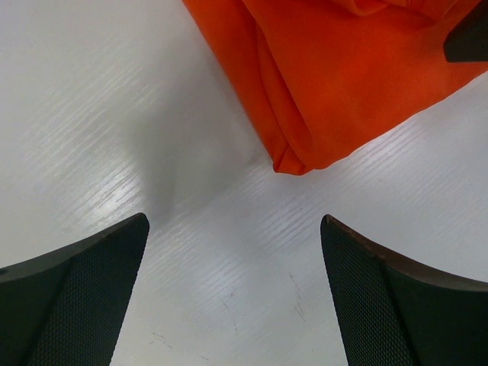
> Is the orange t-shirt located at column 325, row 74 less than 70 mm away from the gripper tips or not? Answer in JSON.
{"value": false}
